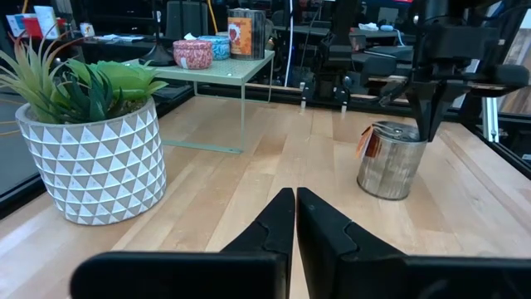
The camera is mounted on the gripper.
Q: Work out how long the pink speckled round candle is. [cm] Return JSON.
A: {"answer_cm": 6.1}
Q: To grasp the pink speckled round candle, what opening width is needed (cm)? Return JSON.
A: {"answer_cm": 4.4}
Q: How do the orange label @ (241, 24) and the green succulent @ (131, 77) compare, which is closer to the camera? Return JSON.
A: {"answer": "green succulent"}
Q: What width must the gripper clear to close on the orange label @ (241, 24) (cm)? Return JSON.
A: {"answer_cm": 4.5}
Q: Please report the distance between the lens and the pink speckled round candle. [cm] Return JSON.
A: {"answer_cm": 41.5}
